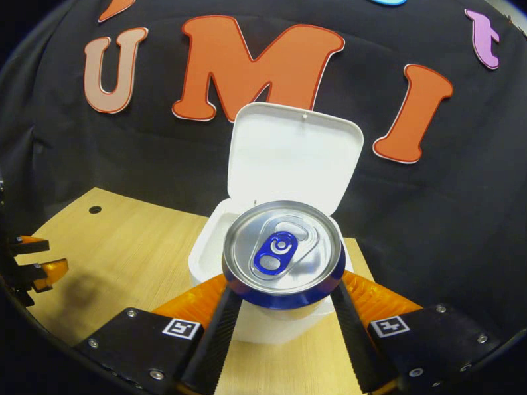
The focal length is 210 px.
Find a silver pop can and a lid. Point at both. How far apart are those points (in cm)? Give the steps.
Silver pop can: at (285, 252), depth: about 8.6 cm
Lid: at (297, 146), depth: about 29.6 cm
Gap across the image: about 9.2 cm
Depth gap = 29.6 - 8.6 = 21.0 cm
Distance = sqrt(gap across the image^2 + depth gap^2) = sqrt(9.2^2 + 21.0^2) = 22.9 cm
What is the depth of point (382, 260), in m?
0.71
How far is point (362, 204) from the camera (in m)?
0.58
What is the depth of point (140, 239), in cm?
42.8
